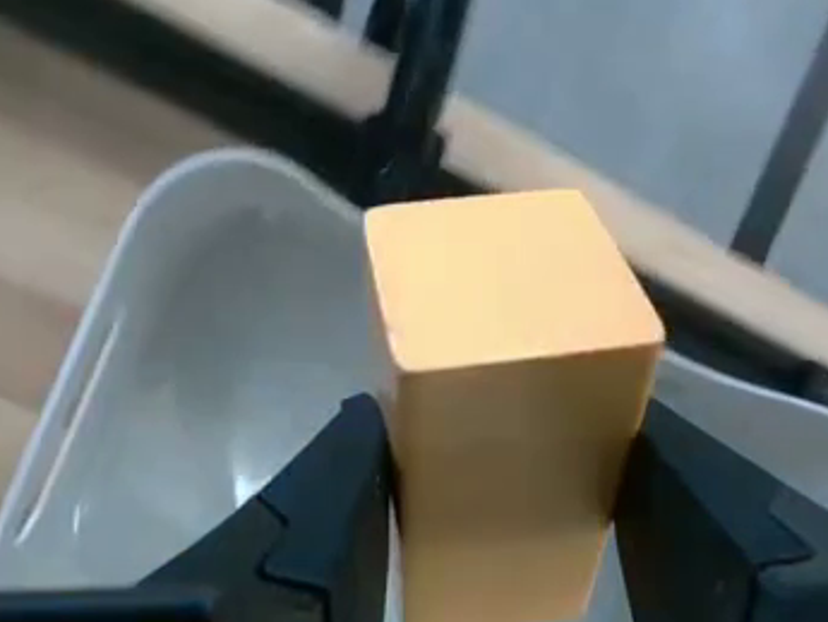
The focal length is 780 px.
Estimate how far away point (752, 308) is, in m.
0.28
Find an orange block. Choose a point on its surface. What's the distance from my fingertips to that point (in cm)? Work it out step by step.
Where the fingertips would meet: at (492, 429), depth ≈ 10.9 cm
Orange block: at (507, 402), depth ≈ 8.2 cm
Ahead = object depth - fingertip depth = 8.2 - 10.9 = -2.7 cm
Right of the fingertips ≈ -0.1 cm
Down from the fingertips ≈ -0.7 cm
Total distance = √(ahead² + right² + down²) = √((-2.7)² + (-0.1)² + (-0.7)²) = 2.8 cm
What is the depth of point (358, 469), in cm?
8.3
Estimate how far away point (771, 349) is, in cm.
26.7
